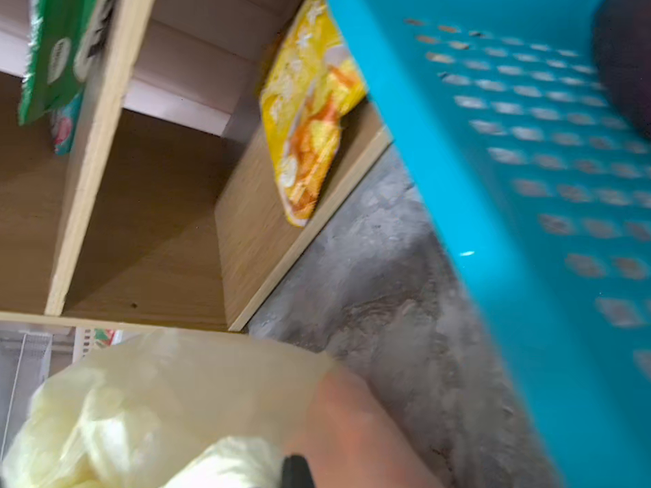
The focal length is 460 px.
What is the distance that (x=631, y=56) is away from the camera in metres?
0.14

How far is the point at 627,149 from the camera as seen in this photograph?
0.481ft

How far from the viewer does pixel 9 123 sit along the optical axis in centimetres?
40.3

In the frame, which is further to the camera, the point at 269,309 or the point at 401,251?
the point at 269,309

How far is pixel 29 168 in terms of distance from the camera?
38.9 cm

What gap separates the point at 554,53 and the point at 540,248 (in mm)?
114

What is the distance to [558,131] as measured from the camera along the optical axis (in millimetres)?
139

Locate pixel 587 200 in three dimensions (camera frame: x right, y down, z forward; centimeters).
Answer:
(6.3, -1.0, 12.1)

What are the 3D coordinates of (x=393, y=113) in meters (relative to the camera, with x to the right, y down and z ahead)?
(0.018, -0.035, 0.132)

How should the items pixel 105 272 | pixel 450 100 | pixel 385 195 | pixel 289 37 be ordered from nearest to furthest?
pixel 450 100 < pixel 385 195 < pixel 289 37 < pixel 105 272

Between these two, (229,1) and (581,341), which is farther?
(229,1)

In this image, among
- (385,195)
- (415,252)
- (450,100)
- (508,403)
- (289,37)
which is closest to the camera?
(450,100)

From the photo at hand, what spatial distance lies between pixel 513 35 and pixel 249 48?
421mm

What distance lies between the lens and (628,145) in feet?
0.49

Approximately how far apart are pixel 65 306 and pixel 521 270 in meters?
0.34

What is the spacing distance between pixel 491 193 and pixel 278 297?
29.7 cm

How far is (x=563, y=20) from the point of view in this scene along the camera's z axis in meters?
0.19

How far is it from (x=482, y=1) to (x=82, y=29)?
0.592 ft

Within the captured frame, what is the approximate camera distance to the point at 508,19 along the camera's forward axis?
18.5cm

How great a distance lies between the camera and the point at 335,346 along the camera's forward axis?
0.31m

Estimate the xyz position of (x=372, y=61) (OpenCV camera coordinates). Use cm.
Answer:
(1.4, -5.4, 14.3)

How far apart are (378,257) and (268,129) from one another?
0.442ft

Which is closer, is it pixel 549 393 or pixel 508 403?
pixel 549 393
